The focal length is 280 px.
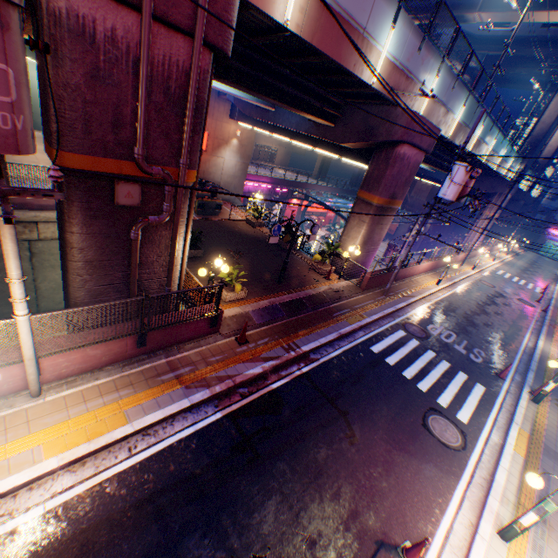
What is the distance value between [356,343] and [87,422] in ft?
31.5

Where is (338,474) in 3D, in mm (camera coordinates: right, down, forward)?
(1499, 4914, 7004)

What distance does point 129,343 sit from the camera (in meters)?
7.65

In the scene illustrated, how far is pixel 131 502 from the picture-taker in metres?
5.42

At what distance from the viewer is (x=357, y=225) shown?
1652 cm

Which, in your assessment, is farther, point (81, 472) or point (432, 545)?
point (432, 545)

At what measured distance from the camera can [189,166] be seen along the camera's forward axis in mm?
7688

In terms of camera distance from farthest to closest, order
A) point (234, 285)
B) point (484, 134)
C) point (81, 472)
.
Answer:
point (484, 134) → point (234, 285) → point (81, 472)

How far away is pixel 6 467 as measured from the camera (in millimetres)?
5188

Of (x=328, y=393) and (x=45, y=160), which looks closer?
(x=328, y=393)

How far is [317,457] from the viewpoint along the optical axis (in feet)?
23.8

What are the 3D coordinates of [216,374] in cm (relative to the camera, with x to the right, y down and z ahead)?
(-187, 286, 836)

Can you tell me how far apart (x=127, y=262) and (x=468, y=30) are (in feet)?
168

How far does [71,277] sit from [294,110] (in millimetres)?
12818

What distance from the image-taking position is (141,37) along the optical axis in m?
5.52

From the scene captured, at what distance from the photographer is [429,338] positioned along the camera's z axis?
14.3 metres

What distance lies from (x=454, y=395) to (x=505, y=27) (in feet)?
163

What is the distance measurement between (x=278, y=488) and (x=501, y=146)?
34138 mm

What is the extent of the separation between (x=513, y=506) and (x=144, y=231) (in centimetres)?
1239

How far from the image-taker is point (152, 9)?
5363 mm

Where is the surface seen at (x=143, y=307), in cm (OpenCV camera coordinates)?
(-347, 72, 713)

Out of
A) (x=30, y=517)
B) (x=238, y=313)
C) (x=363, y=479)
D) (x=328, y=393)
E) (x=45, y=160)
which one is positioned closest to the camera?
(x=30, y=517)
